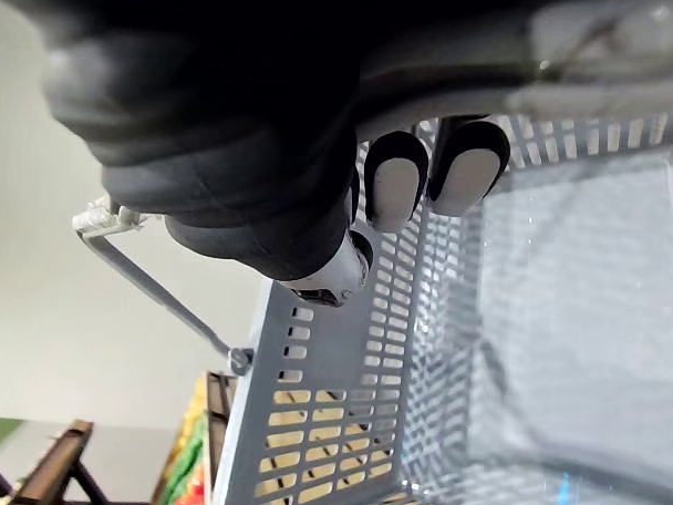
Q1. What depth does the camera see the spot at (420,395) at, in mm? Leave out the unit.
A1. 307

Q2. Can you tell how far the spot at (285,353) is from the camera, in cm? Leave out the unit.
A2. 21.0

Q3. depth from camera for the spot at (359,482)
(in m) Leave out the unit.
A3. 0.256

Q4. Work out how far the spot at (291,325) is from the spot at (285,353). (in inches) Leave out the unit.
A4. 0.7

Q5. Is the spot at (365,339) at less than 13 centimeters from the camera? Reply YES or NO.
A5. NO

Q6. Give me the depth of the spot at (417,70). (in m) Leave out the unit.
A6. 0.067

